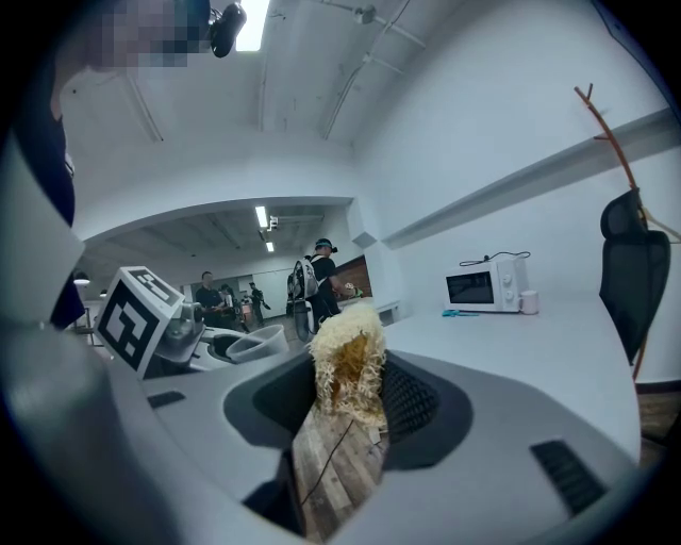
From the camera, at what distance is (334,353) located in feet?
0.278

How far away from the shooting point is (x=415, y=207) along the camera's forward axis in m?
1.372

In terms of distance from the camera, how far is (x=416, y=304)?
1.700 metres

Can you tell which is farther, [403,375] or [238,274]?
[238,274]

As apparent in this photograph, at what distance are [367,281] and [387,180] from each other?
158.9 cm

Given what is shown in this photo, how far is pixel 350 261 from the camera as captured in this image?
2.989m

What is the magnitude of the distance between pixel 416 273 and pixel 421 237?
38.4cm

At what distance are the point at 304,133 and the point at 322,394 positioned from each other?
8.872 feet

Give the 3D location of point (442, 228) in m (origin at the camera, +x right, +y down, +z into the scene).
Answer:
(0.877, -0.384, 1.302)

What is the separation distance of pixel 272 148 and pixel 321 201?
3.118 feet

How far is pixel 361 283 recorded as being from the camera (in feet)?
9.460

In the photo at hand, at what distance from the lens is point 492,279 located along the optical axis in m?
0.600

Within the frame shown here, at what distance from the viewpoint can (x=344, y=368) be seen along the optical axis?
0.287ft

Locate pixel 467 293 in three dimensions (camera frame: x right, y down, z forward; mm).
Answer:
(661, 122, 741)

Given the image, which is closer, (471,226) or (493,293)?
(493,293)

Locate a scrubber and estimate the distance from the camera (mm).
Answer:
[347, 360], 86 mm

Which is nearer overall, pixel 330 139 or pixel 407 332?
pixel 407 332

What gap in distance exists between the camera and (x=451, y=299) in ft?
2.748
